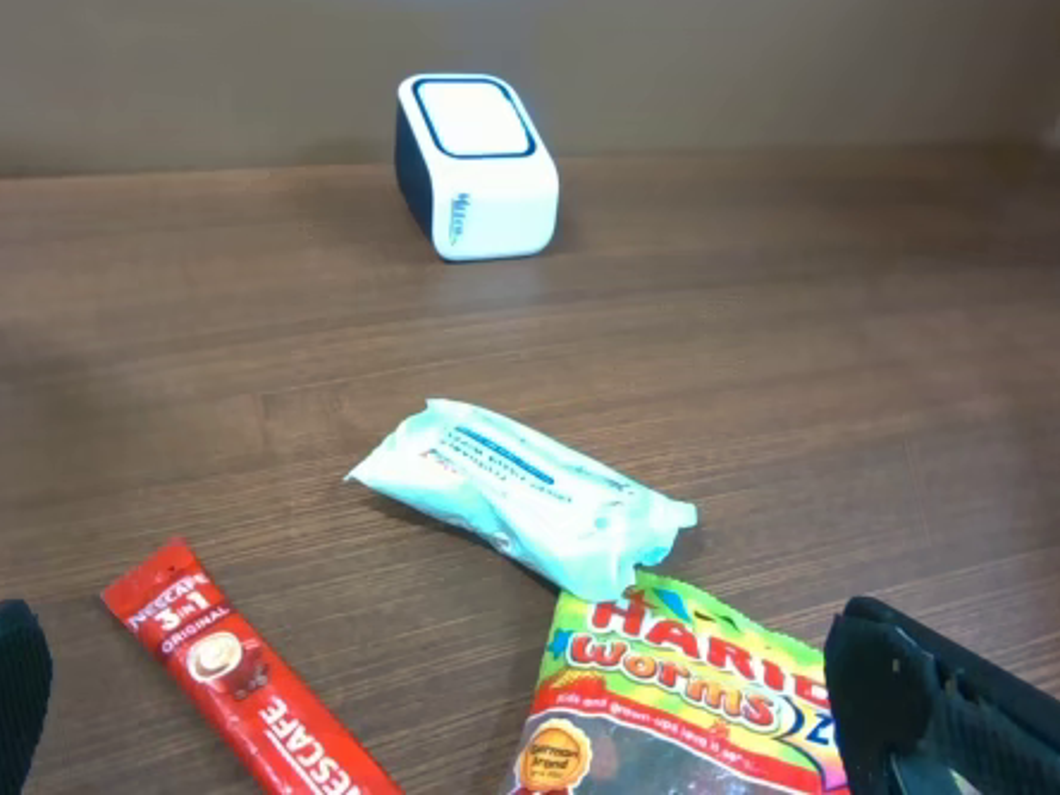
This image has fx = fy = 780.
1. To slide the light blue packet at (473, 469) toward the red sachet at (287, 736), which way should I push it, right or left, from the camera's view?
left
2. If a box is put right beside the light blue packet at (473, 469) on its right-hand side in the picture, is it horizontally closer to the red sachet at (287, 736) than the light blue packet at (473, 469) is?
no
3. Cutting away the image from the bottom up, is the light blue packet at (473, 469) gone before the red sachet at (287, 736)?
no
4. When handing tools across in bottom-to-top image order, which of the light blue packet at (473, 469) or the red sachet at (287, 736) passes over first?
the red sachet
